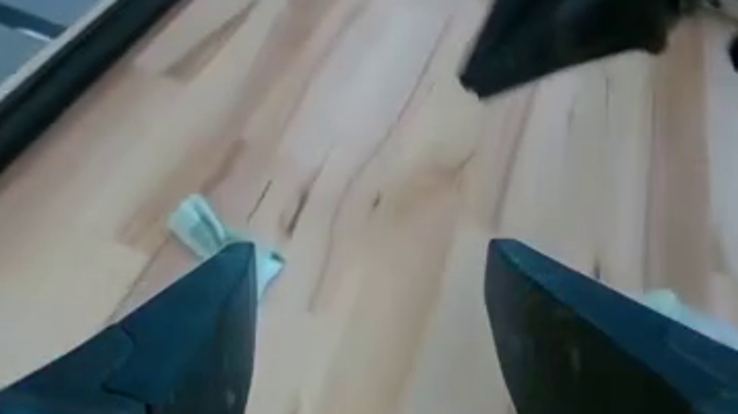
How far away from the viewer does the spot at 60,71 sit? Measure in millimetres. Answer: approximately 361 mm
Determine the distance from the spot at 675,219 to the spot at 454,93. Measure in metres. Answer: approximately 0.146 m
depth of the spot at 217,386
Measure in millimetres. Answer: approximately 80 mm
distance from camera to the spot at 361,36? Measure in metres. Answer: approximately 0.450 m
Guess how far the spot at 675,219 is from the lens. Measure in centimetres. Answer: approximately 38.9 cm
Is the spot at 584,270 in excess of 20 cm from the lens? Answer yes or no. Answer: yes
